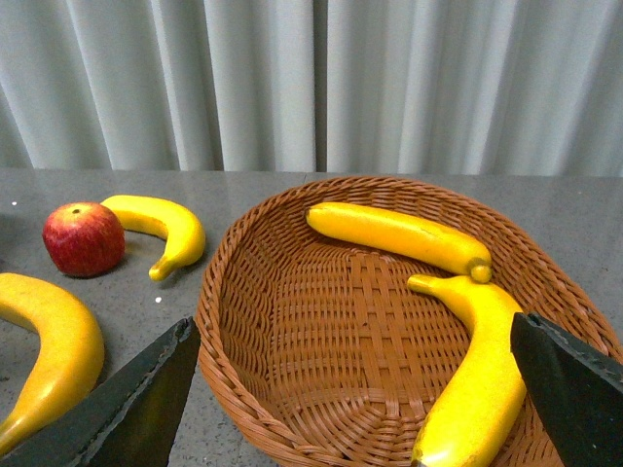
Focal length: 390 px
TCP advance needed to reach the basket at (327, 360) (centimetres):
12.0
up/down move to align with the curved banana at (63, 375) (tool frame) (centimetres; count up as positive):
-12.2
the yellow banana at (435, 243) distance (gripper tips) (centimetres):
26.7
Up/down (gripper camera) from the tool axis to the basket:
down
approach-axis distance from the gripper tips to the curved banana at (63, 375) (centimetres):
8.7
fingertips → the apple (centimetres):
34.5
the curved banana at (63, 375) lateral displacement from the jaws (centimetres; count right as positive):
-16.2
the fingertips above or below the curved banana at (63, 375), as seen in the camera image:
above
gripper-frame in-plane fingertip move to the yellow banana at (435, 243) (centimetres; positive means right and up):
(10.2, -10.8)
